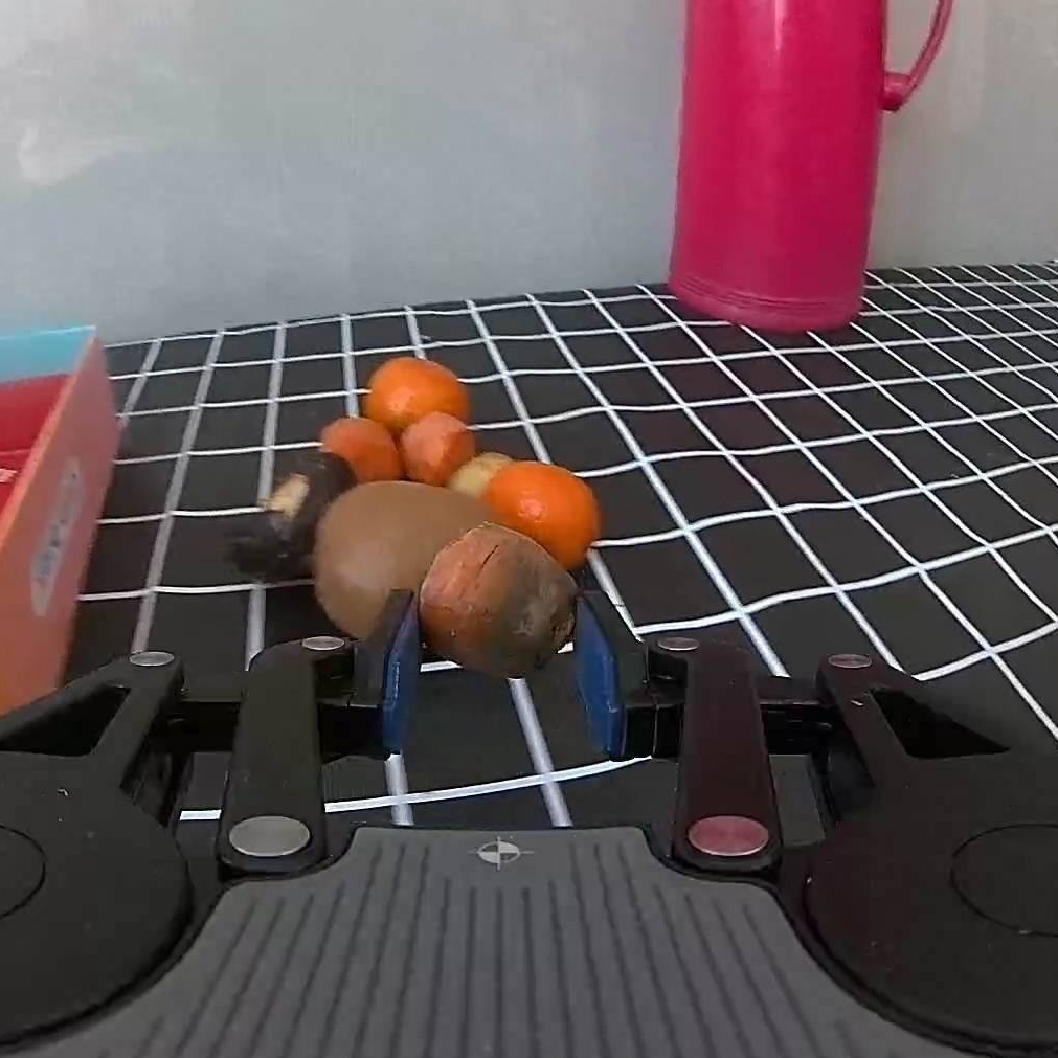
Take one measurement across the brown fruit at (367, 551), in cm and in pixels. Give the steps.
Real size ~ 4.7 cm
Edges: (319, 600), (433, 487)
Apparent size = sqrt((433 - 319)**2 + (600 - 487)**2) = 161 px
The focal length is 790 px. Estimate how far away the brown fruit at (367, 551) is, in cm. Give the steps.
Depth = focal length * real size / apparent size = 790 * 4.7 / 161 = 23.1 cm
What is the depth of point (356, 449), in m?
0.29
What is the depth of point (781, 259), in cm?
44.4
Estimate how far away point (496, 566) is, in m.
0.14
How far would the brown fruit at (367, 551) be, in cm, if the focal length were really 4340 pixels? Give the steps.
Depth = focal length * real size / apparent size = 4340 * 4.7 / 161 = 126.7 cm
